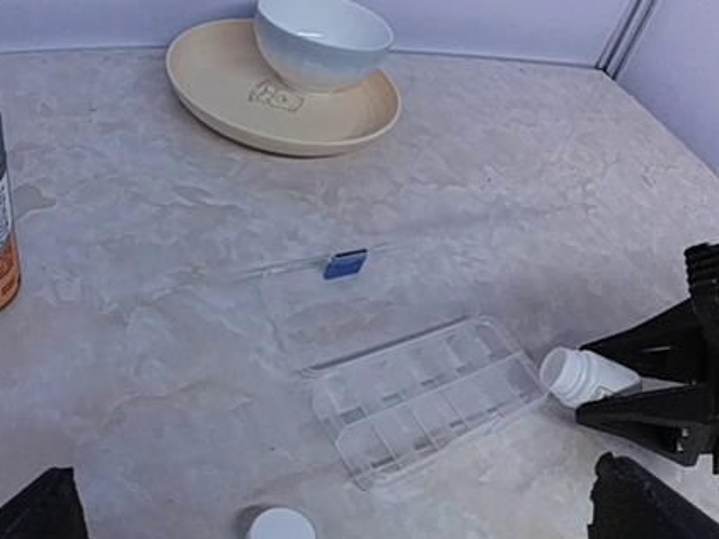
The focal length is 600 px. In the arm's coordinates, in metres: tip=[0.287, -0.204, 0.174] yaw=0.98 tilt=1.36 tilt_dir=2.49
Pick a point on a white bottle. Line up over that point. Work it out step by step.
White bottle: at (576, 376)
Going straight down, the gripper lands: below the picture
Offset right in the picture ~ 0.170 m
Offset up in the picture ~ 0.131 m
Picture right, in the arm's axes = (cos(yaw), sin(yaw)) = (cos(0.98), sin(0.98)) = (0.557, 0.830)
Picture up, in the arm's axes = (-sin(yaw), cos(yaw)) = (-0.830, 0.557)
Move = offset right * picture right + offset up * picture up = 0.170 * (0.557, 0.830) + 0.131 * (-0.830, 0.557) = (-0.014, 0.214) m
Goal = tip + move = (0.287, -0.204) + (-0.014, 0.214) = (0.273, 0.010) m
Length of the move = sqrt((-0.014)**2 + 0.214**2) = 0.214 m
Lined up before the move (within 0.02 m)? 0.214 >= 0.02, so no
